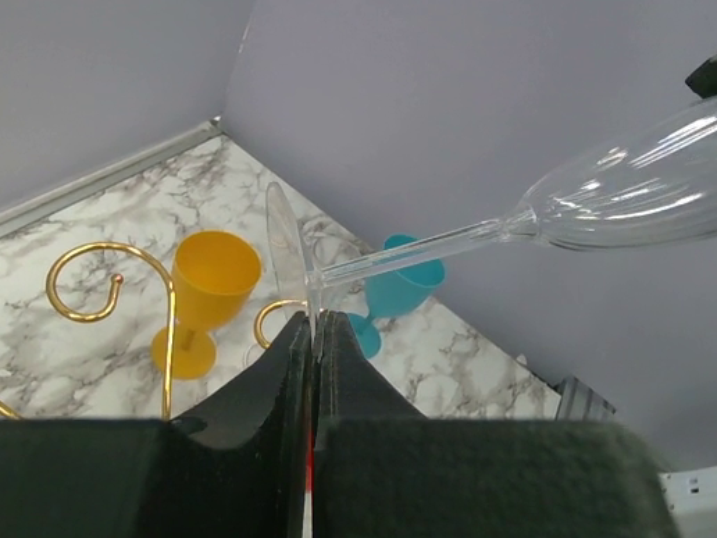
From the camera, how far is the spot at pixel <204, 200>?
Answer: approximately 80.5 cm
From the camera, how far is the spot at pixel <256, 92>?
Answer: approximately 91.0 cm
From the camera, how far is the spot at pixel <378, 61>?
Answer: approximately 78.4 cm
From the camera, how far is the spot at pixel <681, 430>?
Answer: approximately 85.0 cm
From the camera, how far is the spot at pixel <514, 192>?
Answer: approximately 78.6 cm
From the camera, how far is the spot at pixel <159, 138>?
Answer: approximately 84.4 cm
